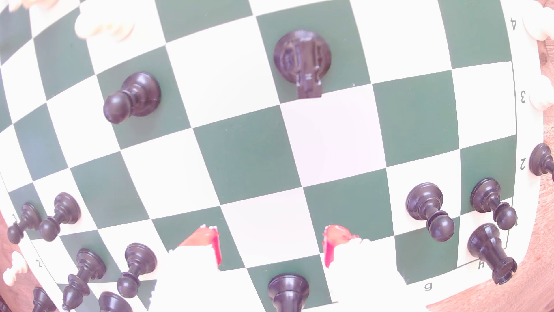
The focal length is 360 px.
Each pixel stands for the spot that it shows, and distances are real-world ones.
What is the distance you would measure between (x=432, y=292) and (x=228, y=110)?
0.151 meters

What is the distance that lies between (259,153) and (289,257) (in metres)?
0.055

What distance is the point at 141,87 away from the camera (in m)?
0.124

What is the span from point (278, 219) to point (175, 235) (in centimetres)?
5.1

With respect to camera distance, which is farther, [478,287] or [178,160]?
[478,287]

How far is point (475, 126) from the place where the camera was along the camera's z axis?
14.2cm

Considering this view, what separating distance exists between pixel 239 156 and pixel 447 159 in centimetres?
9.2

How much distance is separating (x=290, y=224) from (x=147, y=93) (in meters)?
0.084

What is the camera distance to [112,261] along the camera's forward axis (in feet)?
0.550

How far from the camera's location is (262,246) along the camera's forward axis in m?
0.163

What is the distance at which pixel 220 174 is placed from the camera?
148 mm

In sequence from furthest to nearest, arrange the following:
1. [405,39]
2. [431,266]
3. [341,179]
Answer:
[431,266] → [341,179] → [405,39]

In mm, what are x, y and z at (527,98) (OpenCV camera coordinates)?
(118, -32, 136)

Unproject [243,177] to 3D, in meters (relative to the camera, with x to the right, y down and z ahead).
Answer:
(-0.020, 0.006, 0.149)

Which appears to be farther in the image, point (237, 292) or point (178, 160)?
point (237, 292)

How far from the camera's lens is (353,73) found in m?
0.132

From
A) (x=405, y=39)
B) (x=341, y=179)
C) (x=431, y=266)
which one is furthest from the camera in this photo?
(x=431, y=266)

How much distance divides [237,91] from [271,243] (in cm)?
7.2

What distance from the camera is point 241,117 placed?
0.454 ft

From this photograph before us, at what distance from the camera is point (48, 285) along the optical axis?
0.180 m

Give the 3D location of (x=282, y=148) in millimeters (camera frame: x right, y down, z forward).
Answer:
(-4, -6, 144)

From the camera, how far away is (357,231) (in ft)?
0.530

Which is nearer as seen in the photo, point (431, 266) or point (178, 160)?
point (178, 160)
